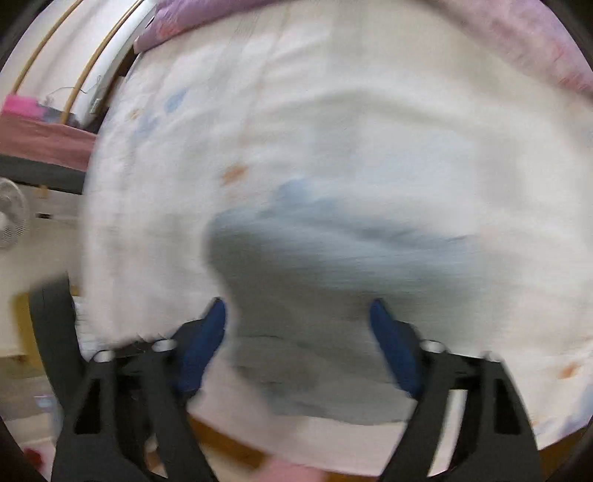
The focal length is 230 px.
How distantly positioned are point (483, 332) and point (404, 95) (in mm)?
263

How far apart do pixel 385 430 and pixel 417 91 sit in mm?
390

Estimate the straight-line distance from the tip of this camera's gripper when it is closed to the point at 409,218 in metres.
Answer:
0.134

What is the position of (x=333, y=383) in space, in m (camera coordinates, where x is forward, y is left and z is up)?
(0.205, -0.039, -0.146)

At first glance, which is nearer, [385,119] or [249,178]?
[385,119]

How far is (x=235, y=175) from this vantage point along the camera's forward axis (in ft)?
0.860

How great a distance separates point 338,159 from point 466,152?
139 mm

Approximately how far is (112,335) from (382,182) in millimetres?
590

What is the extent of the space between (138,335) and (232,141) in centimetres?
36.6

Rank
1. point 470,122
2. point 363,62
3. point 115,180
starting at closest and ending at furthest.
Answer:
point 470,122 < point 363,62 < point 115,180

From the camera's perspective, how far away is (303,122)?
23.6cm

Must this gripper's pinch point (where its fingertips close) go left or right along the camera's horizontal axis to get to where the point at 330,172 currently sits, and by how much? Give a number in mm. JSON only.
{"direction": "right", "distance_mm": 34}

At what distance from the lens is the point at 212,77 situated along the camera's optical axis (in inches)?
11.48

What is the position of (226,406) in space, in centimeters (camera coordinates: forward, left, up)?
(25.0, 9.7, -22.8)

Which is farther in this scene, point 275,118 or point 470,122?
point 275,118

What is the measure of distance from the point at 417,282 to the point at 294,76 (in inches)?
11.12

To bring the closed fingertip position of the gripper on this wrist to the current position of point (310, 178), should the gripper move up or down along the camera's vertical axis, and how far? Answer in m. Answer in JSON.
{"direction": "up", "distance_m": 0.103}

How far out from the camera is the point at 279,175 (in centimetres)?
24.2

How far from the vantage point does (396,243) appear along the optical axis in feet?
0.638

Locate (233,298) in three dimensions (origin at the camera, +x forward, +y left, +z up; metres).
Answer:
(0.250, 0.071, -0.063)

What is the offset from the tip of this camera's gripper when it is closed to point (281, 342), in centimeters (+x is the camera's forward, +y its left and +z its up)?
(9.8, 1.6, -6.9)

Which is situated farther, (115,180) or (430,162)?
(115,180)

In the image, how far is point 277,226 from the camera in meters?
0.237

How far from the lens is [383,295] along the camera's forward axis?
0.193 metres

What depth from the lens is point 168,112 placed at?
1.053ft

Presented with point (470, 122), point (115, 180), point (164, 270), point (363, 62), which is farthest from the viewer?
point (115, 180)

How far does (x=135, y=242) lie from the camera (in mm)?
327
